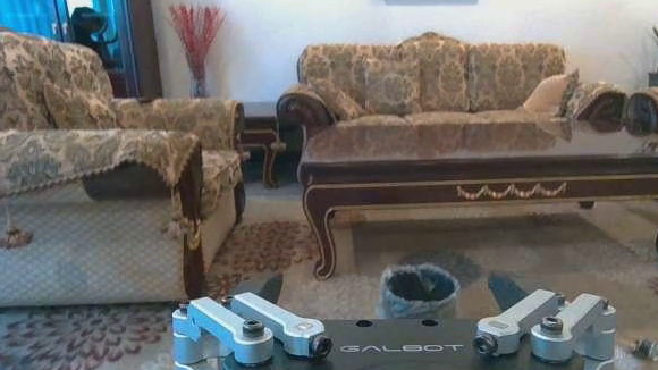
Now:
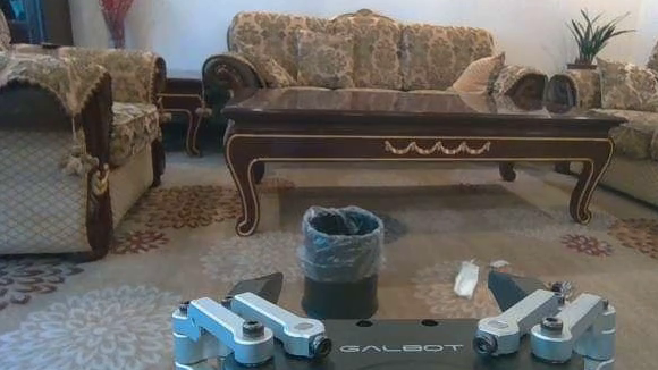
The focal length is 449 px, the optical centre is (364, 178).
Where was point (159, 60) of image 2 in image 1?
[238, 106]
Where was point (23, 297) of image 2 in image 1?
[135, 347]
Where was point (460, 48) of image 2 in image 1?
[529, 65]
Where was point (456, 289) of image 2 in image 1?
hidden
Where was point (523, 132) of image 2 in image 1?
[602, 171]
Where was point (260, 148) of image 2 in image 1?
[334, 196]
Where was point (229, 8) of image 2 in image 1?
[299, 40]
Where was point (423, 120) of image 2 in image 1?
[495, 165]
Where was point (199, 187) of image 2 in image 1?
[277, 224]
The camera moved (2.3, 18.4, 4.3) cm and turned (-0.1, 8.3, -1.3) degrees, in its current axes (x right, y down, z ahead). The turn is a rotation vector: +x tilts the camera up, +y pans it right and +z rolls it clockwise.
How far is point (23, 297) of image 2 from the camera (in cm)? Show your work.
In image 1: (135, 347)
Lens distortion: small
Without the rotation = (135, 347) rotated by (0.1, -8.3, 1.3) degrees = (42, 355)
Shift in y = 355 − 297 = 58 px
Pixels from centre = 355 − 178 = 177 px
Depth = (focal length × move down − pixels from centre × move ahead) / shift = (449 × 18.4 − 177 × 4.3) / 58 = (8261.6 − 761.1) / 58 = 7500.5 / 58 = 129.3 cm
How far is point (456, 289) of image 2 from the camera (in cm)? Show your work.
In image 1: hidden, so can't triangulate
Depth by eye ≈ 143.2 cm
